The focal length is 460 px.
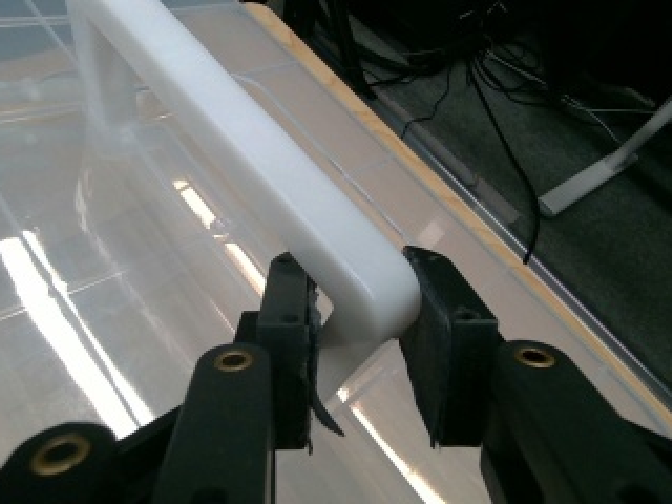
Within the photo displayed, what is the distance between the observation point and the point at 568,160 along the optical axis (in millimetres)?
1494

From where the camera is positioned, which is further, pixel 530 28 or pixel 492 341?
pixel 530 28

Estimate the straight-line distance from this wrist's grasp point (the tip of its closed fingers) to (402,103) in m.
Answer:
1.468

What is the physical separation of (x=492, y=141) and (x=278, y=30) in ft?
3.768

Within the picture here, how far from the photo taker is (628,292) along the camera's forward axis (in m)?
1.270

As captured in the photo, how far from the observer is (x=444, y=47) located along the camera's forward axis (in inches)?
59.40

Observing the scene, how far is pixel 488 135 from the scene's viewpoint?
1.483 meters

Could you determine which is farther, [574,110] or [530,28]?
[530,28]

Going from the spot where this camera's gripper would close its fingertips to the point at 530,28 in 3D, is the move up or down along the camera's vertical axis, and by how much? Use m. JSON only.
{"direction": "up", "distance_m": 0.888}

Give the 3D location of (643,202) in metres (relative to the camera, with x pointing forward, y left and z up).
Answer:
(1.464, -0.969, 0.156)

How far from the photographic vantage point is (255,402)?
61 millimetres

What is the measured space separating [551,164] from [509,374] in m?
1.573

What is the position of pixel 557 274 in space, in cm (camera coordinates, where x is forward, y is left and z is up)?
(125.3, -59.9, -5.9)

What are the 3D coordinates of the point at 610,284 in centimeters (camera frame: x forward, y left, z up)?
(127.3, -75.1, -8.9)

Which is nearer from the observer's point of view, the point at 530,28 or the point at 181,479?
the point at 181,479

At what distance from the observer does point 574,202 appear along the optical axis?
55.10 inches

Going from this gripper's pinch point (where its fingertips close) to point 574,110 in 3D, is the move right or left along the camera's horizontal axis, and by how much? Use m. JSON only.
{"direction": "right", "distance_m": 0.833}

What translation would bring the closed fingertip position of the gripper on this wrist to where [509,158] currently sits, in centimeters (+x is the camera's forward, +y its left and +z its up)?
(133.4, -53.7, 30.0)

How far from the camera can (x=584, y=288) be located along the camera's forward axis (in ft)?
4.094

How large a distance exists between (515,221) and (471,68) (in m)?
0.641

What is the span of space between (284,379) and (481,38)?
181.8 cm

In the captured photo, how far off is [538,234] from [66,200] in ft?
4.180

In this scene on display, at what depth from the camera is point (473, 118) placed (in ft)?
4.964

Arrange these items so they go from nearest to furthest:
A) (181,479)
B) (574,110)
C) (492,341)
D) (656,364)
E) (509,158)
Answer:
(181,479)
(492,341)
(656,364)
(509,158)
(574,110)

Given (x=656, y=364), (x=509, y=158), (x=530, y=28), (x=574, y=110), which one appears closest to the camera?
(x=656, y=364)

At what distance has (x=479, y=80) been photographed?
1.620 meters

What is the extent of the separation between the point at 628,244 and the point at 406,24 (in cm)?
98.1
